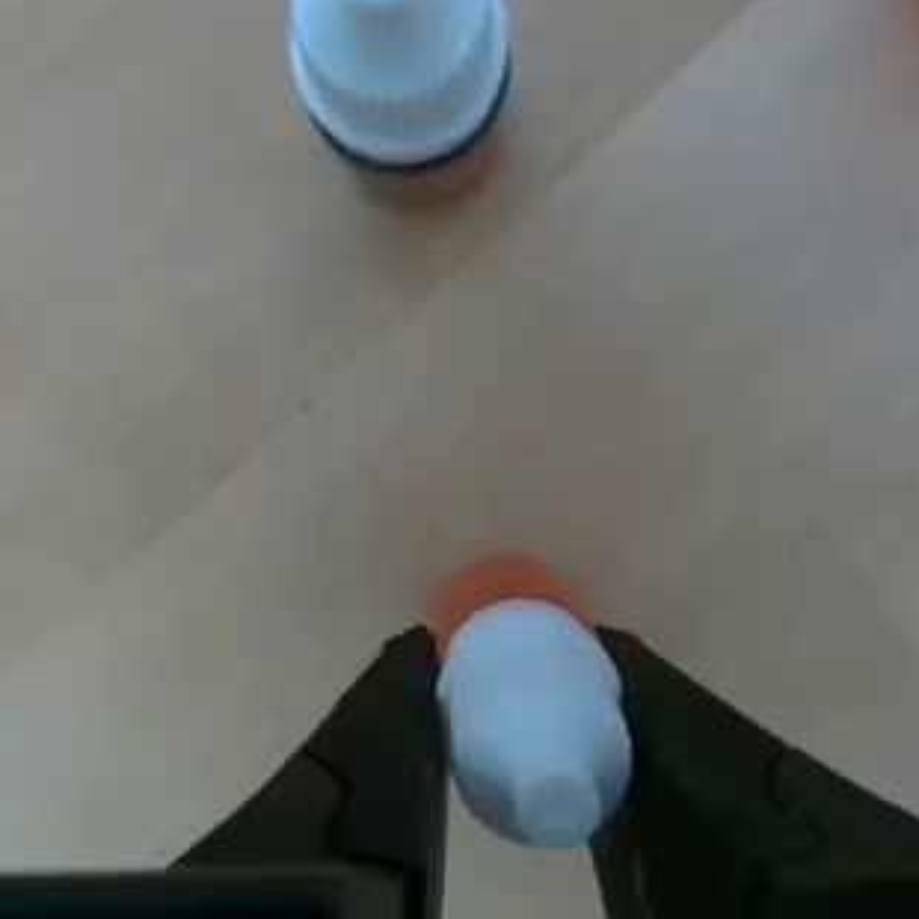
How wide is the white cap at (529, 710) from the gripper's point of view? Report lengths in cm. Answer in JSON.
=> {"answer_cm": 1.5}
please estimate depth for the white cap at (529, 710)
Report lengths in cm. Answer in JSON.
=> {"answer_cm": 7.9}
